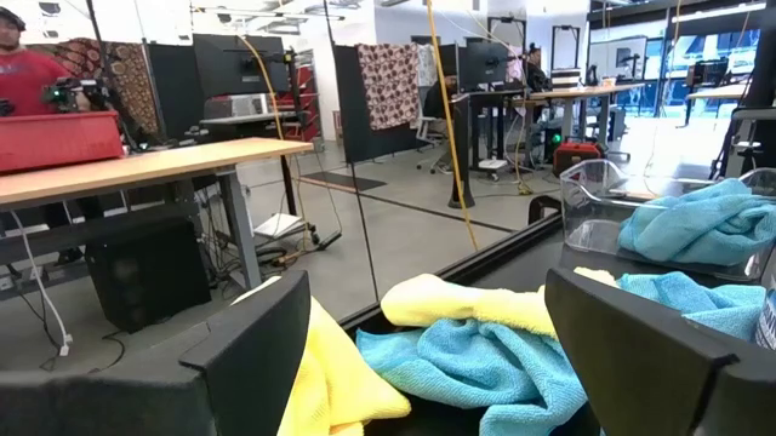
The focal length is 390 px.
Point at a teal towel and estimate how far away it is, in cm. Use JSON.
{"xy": [715, 225], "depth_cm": 48.5}
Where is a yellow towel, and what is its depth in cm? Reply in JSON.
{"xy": [343, 397], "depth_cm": 28.5}
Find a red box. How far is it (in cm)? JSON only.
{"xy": [68, 138], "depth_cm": 168.4}
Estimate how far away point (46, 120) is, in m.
1.628
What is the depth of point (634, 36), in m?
4.397
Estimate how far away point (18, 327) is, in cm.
213.8
